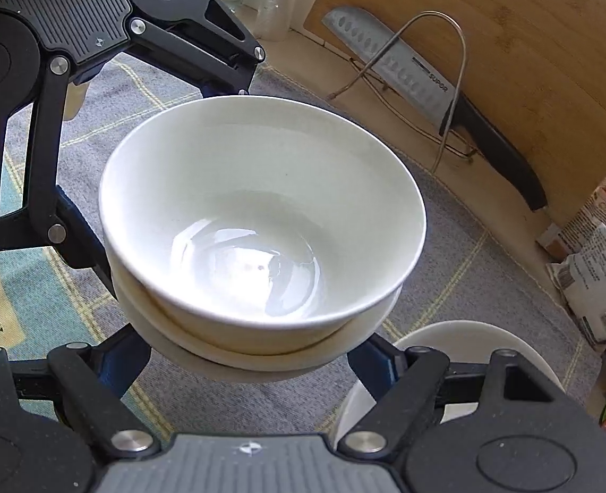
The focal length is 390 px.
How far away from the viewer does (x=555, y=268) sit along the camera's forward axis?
350mm

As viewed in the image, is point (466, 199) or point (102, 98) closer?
point (102, 98)

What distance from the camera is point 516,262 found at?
1.120ft

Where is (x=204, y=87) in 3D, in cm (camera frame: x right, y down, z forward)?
(-4.5, -7.5, 17.0)

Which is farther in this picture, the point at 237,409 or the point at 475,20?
the point at 475,20

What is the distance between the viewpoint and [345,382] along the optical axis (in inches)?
9.36

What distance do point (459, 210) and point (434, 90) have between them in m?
0.116

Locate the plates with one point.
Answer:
(438,338)

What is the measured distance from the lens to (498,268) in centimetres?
33.1

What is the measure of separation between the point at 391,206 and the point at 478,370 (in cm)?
6.3

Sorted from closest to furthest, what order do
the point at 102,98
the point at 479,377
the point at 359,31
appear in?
the point at 479,377, the point at 102,98, the point at 359,31

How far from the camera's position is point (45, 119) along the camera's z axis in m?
0.112

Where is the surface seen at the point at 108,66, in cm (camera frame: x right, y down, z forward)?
(-20.8, -19.7, 35.9)

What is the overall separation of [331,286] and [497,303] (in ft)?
0.753

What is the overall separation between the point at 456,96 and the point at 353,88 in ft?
0.529

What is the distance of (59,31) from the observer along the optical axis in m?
0.109

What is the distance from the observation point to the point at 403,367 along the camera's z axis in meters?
0.101

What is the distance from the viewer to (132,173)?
0.120 meters
